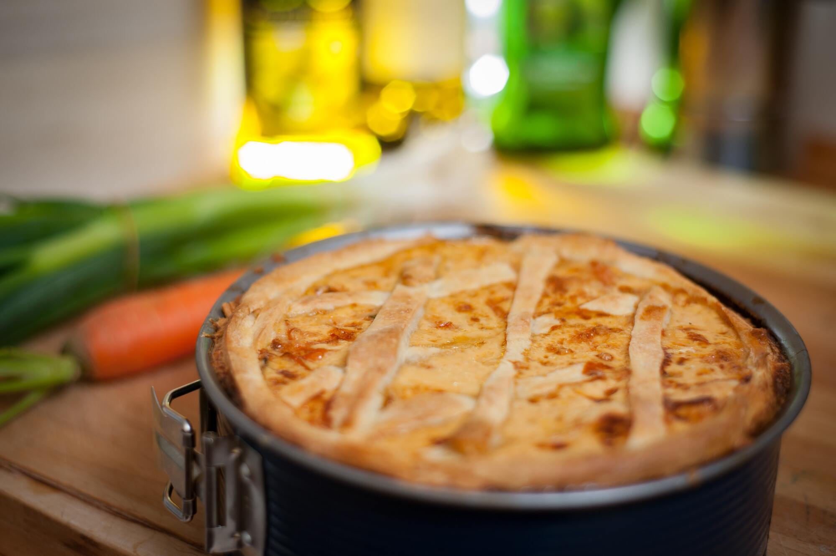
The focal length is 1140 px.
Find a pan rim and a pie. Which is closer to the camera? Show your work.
Pan rim: at (521, 497), depth ≈ 31.2 cm
Pie: at (496, 364), depth ≈ 38.8 cm
Comparison: 31.2 < 38.8
Answer: pan rim
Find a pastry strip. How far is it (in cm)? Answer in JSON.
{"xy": [513, 353], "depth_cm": 39.1}
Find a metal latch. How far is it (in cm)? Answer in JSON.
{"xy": [211, 478], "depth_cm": 35.0}
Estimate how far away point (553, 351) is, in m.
0.397
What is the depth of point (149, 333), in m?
0.525
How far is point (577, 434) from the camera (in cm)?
34.5
